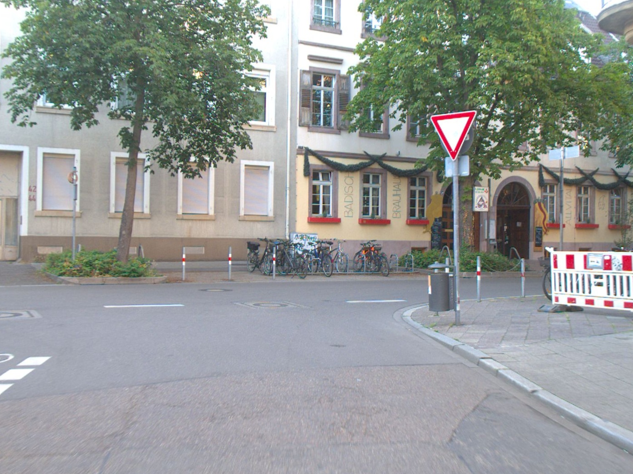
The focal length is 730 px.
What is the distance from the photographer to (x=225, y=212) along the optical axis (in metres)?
28.5

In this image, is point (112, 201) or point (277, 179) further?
point (277, 179)

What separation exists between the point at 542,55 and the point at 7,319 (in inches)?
701

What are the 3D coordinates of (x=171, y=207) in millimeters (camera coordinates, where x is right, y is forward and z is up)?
(-5440, 27416, 1071)

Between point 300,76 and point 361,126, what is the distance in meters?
4.03

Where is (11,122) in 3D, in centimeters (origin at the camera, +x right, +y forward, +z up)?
(-1040, 2480, 373)

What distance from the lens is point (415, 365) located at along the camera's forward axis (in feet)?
28.0

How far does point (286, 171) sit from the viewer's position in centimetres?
2965

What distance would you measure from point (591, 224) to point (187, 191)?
70.1 feet

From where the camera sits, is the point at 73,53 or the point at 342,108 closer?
the point at 73,53

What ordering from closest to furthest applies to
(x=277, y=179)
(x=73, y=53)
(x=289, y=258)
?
(x=73, y=53) < (x=289, y=258) < (x=277, y=179)

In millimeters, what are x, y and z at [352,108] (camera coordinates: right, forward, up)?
(1359, 27314, 4588)

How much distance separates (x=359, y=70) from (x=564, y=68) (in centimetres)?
740

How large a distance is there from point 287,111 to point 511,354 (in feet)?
71.3

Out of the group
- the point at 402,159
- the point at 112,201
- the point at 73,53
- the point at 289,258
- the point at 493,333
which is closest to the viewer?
the point at 493,333

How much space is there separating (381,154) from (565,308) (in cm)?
1921

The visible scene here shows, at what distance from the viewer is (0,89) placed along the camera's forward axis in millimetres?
24638

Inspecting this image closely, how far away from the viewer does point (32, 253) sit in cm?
2518

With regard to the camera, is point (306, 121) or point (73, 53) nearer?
point (73, 53)

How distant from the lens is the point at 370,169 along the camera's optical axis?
31515 millimetres

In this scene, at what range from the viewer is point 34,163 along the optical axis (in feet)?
82.5

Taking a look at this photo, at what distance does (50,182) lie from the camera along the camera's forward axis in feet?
83.9

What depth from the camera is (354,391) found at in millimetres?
6957
